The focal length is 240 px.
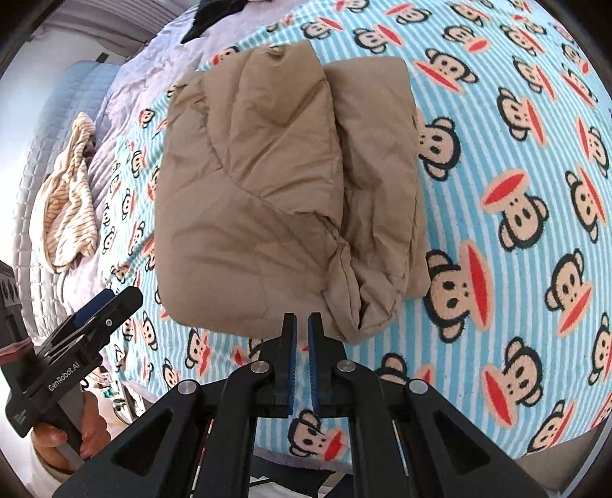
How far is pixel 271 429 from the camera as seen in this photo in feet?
0.768

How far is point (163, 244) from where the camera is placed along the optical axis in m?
0.202

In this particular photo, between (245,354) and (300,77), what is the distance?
0.969 ft

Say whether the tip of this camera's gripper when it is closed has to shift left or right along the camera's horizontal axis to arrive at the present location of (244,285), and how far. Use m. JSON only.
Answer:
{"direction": "left", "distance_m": 0.041}

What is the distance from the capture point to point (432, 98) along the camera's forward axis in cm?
19.2

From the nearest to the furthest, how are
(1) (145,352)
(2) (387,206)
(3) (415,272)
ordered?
1. (2) (387,206)
2. (3) (415,272)
3. (1) (145,352)

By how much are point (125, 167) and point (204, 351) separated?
534mm

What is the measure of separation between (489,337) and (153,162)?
0.661m

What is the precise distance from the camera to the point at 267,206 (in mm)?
160

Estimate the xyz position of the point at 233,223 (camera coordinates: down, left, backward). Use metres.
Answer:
(-0.027, 0.049, -0.167)

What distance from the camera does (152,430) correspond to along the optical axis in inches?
1.57

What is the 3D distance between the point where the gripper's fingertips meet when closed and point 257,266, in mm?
63

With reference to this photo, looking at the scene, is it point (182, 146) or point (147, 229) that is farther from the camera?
point (147, 229)

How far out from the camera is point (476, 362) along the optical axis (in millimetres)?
157

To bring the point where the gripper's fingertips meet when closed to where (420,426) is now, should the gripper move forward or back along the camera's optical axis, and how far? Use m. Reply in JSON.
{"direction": "back", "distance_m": 0.088}

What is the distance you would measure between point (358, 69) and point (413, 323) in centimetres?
22.4

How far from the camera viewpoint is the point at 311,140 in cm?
14.8

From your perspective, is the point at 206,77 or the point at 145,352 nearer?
the point at 206,77

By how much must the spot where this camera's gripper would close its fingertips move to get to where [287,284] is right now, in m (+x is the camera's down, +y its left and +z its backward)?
(-0.020, 0.010, -0.039)

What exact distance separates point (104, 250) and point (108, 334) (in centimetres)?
52.9

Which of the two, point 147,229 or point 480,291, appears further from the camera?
point 147,229

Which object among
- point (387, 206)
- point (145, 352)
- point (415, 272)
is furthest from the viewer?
point (145, 352)

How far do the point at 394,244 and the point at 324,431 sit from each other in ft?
0.671

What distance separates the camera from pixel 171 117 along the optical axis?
0.787 ft

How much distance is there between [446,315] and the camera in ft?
0.587

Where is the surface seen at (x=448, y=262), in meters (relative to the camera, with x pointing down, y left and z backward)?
(0.001, -0.135, -0.183)

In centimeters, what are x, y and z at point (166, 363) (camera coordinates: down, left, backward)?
(18.8, 24.5, -35.4)
